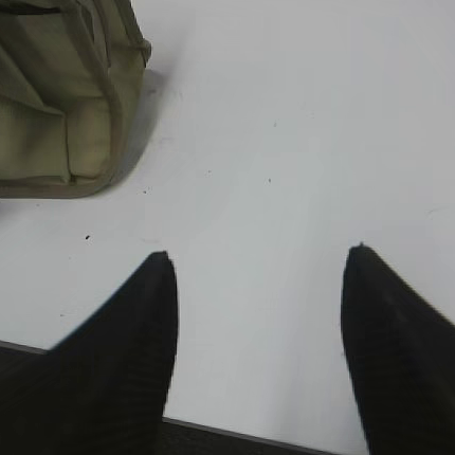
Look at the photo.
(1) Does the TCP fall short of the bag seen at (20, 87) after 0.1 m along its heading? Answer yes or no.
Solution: Yes
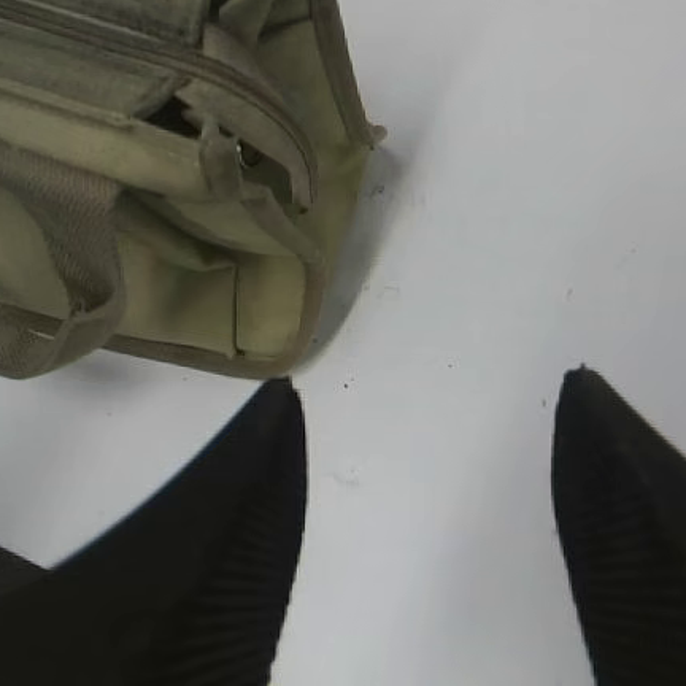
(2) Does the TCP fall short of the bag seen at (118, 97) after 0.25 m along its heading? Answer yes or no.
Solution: No
